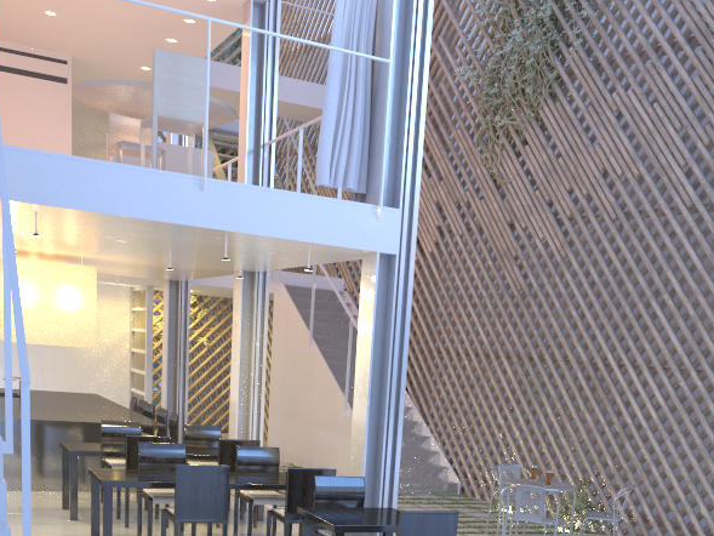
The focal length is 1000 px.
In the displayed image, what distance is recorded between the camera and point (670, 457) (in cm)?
663

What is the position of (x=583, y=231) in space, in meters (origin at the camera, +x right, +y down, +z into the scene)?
(1.24, -0.19, 5.69)

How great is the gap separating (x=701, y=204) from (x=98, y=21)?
362cm

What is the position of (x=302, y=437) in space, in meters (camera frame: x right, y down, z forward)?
(-0.41, 1.20, 7.28)

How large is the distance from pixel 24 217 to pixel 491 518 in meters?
2.85

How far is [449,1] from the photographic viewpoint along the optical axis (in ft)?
23.9

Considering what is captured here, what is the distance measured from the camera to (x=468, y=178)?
22.2 ft

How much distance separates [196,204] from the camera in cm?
376

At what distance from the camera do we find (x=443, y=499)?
6.08 m

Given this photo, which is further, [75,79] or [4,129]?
[75,79]

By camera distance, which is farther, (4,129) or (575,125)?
(4,129)

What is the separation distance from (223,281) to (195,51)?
157cm

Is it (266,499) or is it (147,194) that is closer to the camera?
(147,194)

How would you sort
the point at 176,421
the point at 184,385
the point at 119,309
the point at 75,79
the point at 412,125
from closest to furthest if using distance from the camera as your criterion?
1. the point at 412,125
2. the point at 176,421
3. the point at 184,385
4. the point at 75,79
5. the point at 119,309

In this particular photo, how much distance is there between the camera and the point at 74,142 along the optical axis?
30.1 feet

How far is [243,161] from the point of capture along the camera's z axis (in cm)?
581

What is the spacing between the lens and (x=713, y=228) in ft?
16.0

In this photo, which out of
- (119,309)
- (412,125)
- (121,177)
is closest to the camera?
(121,177)

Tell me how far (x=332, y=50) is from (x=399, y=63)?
255mm

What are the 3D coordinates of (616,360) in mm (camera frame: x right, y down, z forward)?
(1387, 473, 5386)

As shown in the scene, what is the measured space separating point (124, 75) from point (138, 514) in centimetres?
430

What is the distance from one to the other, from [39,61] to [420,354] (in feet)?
9.96

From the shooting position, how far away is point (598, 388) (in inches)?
212
